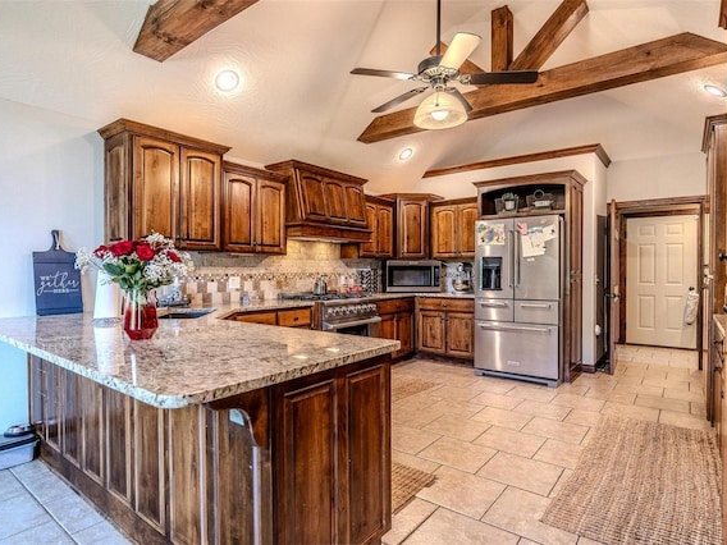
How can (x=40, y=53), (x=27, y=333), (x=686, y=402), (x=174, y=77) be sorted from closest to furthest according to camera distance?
(x=27, y=333)
(x=40, y=53)
(x=174, y=77)
(x=686, y=402)

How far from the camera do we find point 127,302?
2013 millimetres

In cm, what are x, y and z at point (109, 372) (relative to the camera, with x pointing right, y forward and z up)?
(-78, 132, -31)

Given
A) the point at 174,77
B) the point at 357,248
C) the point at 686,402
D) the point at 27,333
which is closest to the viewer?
the point at 27,333

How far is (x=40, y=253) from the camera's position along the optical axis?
9.92ft

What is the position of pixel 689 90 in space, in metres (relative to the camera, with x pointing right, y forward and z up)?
(3.11, 3.97, 1.74)

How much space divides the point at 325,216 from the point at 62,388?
2906 mm

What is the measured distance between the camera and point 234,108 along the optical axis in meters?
3.77

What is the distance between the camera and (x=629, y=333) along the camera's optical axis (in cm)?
684

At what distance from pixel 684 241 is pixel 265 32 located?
6549mm

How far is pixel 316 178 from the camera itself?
15.6 ft

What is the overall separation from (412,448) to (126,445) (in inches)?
71.0

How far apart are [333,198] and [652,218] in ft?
16.9

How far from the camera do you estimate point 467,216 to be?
18.9 feet

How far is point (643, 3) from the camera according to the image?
3.02 meters

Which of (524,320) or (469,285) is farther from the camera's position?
(469,285)

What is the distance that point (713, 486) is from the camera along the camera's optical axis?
2358 mm

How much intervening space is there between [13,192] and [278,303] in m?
2.17

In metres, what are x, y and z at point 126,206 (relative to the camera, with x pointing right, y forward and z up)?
(-1.76, 3.18, 0.49)

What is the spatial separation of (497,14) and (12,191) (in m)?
4.13

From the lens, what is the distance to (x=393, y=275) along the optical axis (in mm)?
6106

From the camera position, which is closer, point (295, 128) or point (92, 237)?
point (92, 237)
